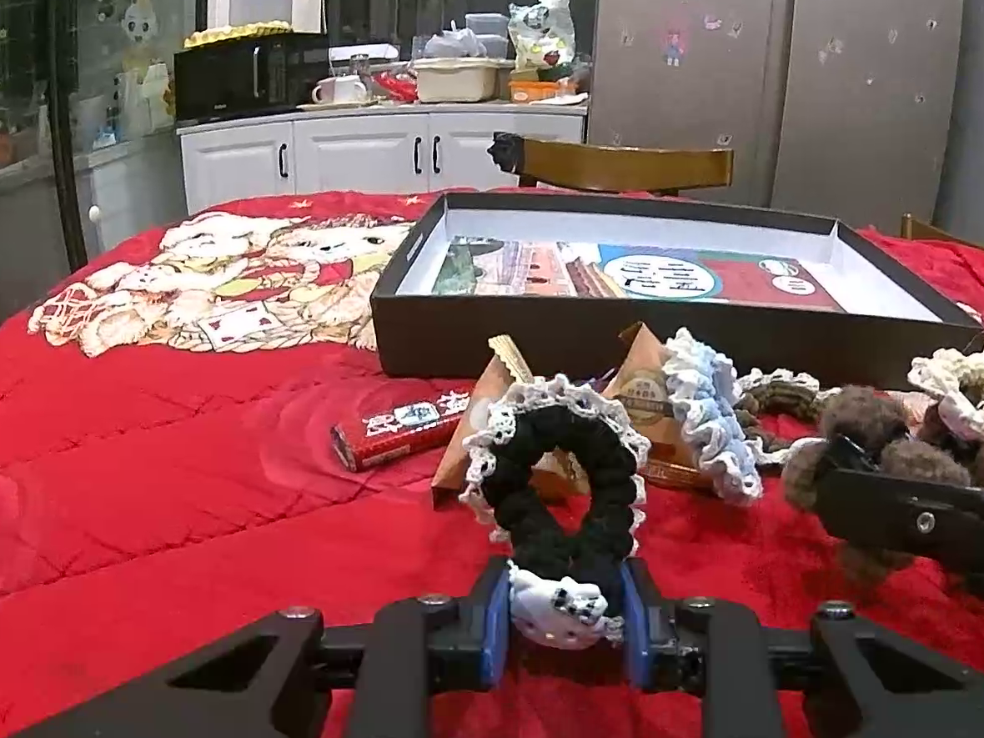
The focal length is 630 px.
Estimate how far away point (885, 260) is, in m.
0.40
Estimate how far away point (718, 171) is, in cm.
108.1
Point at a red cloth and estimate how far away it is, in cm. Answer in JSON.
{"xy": [97, 518], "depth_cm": 18.7}
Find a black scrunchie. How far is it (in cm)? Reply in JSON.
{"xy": [589, 555], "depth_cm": 15.2}
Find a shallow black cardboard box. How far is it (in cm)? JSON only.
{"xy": [426, 333], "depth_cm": 27.9}
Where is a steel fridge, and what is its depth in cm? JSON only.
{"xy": [792, 36], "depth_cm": 118.9}
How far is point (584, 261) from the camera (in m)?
0.42
